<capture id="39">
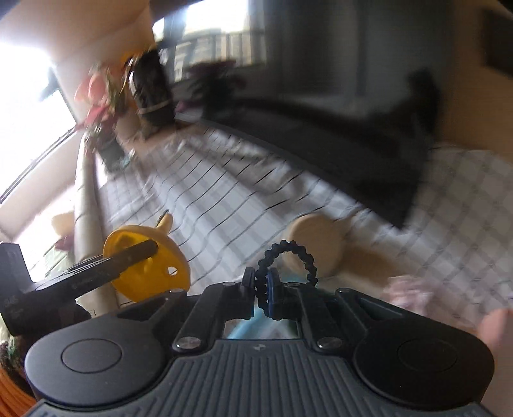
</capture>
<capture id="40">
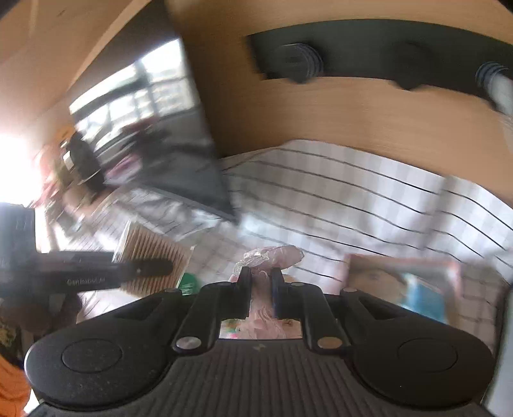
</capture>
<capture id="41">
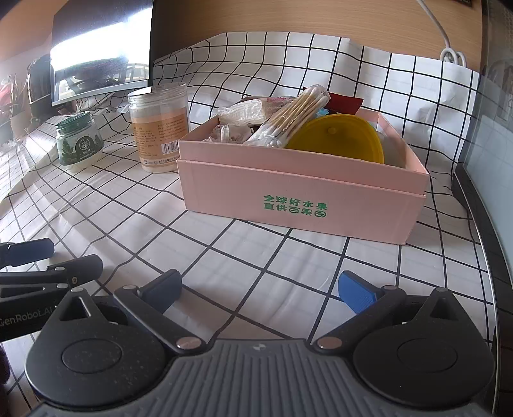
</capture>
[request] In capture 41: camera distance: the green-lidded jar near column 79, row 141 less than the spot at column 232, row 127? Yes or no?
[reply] No.
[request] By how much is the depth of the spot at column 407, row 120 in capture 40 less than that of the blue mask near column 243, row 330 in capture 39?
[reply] 5.8 centimeters.
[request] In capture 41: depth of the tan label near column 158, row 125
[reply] 22.4 centimeters.
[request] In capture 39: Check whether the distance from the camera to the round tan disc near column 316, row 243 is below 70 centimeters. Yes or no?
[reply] Yes.
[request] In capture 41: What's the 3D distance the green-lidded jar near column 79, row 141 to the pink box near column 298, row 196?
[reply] 31.5 centimeters.
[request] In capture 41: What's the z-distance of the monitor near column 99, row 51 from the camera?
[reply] 37.9 centimeters.
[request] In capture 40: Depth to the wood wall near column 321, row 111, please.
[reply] 34.6 centimeters.
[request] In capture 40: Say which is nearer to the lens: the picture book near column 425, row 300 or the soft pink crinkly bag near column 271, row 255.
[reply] The soft pink crinkly bag.
